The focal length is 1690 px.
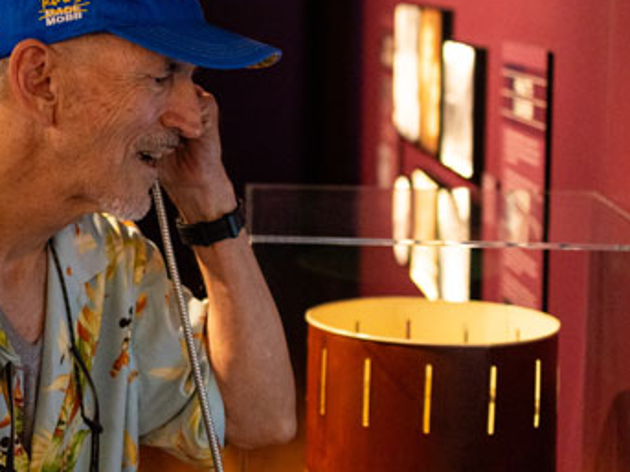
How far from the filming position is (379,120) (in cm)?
624

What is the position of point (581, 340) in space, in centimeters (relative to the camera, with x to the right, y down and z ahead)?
(44, 17, 277)

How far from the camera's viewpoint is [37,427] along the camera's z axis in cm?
169

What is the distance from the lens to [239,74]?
775 cm

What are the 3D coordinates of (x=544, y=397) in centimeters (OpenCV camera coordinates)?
(33, 23, 241)

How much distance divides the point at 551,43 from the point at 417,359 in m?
1.21

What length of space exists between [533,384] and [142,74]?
964 millimetres

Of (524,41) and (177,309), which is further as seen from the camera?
(524,41)

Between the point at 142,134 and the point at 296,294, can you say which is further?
the point at 296,294

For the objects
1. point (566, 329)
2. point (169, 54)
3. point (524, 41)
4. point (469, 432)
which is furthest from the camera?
point (524, 41)

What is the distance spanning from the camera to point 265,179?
7948 mm

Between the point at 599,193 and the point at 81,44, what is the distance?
1494mm

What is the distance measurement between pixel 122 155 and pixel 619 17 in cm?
141

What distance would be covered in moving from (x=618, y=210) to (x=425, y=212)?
0.30m

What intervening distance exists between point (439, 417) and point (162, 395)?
0.60 meters

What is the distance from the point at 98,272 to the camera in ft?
5.89

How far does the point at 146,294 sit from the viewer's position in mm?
1857

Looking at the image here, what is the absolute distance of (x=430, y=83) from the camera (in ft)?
15.6

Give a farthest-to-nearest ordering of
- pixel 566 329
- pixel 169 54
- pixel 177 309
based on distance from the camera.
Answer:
pixel 566 329
pixel 177 309
pixel 169 54

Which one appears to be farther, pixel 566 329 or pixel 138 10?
pixel 566 329

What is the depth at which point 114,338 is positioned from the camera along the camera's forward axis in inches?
71.4

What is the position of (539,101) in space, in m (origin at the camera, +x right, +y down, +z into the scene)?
(0.45, -0.27, 3.40)

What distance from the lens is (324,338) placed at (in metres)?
2.46
